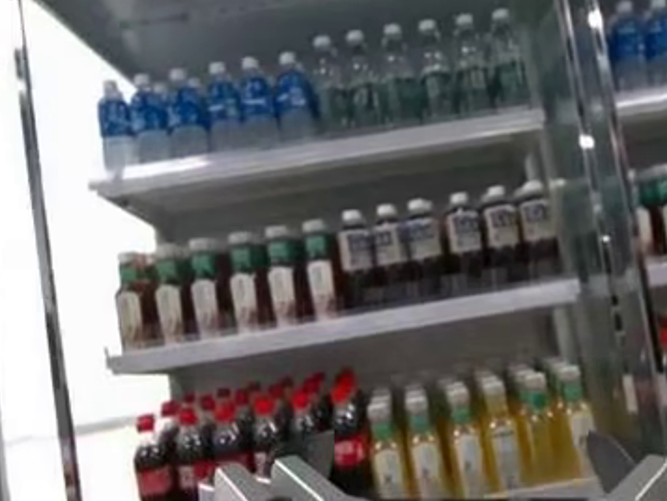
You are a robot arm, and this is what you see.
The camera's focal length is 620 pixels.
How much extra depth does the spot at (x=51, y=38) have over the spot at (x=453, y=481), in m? about 0.83 m
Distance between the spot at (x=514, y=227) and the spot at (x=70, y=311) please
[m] about 1.27 m
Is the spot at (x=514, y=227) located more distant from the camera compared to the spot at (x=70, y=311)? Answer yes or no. no
